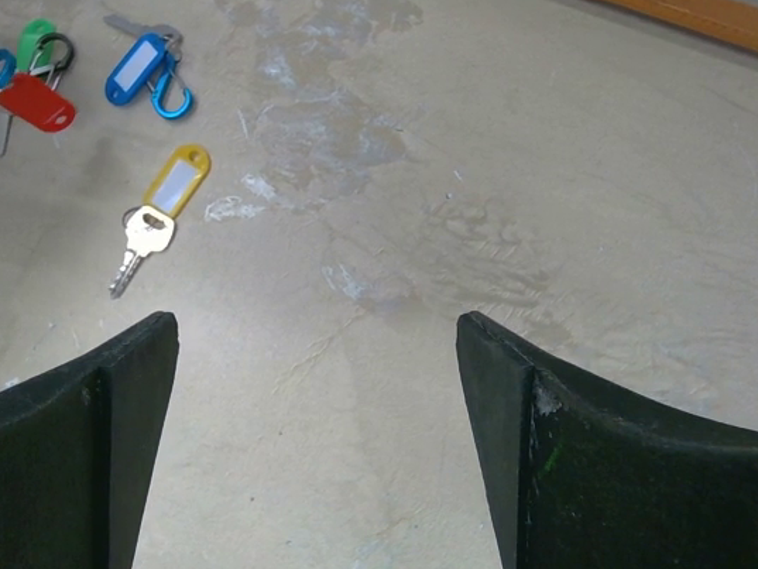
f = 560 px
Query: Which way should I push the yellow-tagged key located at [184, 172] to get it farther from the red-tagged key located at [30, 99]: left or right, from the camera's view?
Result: Right
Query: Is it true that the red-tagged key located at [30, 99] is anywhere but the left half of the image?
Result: No
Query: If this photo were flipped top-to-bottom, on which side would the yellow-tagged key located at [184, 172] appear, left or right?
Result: Left
